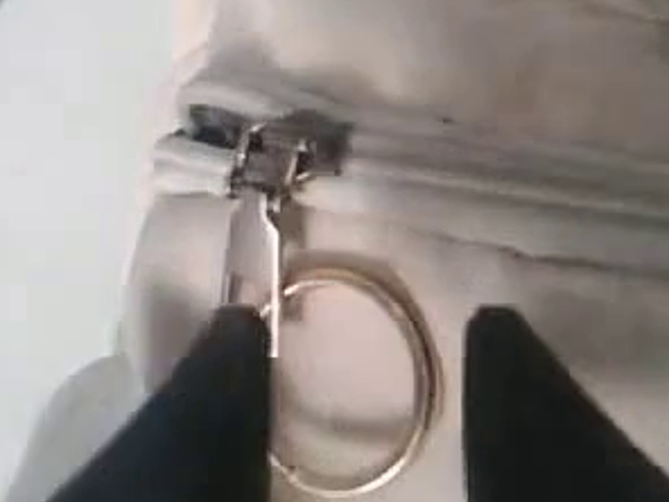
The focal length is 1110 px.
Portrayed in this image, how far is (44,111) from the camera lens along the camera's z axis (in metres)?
0.535

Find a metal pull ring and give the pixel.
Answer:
[358, 376]

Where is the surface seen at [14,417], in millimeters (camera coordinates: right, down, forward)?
(-122, 62, 441)

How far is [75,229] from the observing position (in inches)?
18.86

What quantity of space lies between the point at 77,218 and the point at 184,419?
15.80 inches

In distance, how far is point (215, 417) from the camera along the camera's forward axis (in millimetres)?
94

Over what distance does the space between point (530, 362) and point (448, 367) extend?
0.136 feet

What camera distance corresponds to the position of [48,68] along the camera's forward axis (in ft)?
1.814

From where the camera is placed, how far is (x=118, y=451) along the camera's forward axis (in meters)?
0.089

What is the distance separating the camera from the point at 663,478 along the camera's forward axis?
0.087 m

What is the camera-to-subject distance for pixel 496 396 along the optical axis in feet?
0.329

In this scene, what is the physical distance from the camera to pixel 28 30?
22.87 inches

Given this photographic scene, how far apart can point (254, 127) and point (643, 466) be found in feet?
0.296

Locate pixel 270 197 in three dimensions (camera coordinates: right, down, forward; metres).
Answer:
(-0.009, -0.008, 0.159)
